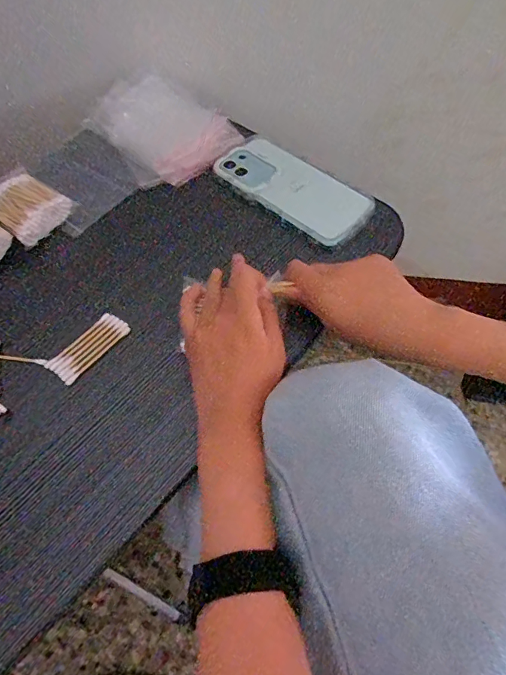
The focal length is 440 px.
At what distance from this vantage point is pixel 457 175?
1.999 feet

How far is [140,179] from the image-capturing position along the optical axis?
0.475 metres

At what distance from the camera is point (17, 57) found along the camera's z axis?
48.2cm

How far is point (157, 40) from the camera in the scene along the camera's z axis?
1.666 ft

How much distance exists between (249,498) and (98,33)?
0.518 metres

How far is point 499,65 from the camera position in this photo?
485 millimetres

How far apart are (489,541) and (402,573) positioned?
0.194 ft

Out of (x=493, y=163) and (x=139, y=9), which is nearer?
(x=139, y=9)

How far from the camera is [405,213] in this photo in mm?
690

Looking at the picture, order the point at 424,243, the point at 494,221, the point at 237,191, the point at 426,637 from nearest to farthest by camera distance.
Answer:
1. the point at 426,637
2. the point at 237,191
3. the point at 494,221
4. the point at 424,243

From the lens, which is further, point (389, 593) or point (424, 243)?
point (424, 243)

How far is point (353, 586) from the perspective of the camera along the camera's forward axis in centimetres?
25.4

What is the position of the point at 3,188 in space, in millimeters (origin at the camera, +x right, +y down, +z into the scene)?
(-253, -151, 443)

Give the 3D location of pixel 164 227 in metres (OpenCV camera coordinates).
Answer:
(-0.094, -0.116, 0.461)

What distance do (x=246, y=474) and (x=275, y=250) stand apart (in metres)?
0.223

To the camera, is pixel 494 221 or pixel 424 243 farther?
pixel 424 243

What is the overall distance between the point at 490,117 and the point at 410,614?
0.554 meters

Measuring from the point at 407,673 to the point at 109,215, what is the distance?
448 millimetres

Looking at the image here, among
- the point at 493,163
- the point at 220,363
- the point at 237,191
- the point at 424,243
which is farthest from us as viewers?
the point at 424,243

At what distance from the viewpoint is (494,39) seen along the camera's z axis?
0.465 metres

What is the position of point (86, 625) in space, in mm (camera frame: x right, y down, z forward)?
(-268, 463, 703)

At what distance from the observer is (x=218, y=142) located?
475mm

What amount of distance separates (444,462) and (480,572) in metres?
0.060
